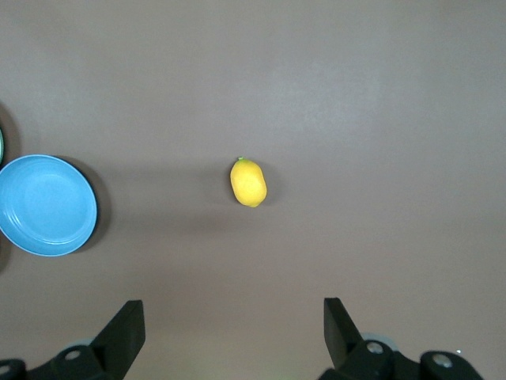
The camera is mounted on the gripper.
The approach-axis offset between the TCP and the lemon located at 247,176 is 15 in.
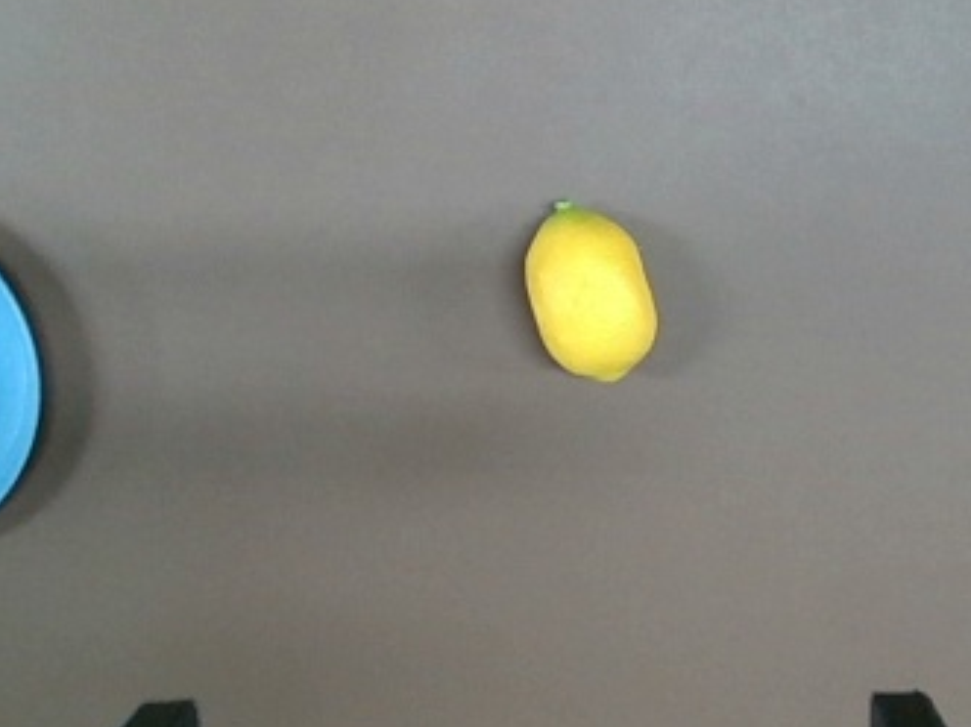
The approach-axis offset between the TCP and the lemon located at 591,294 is 15 in.
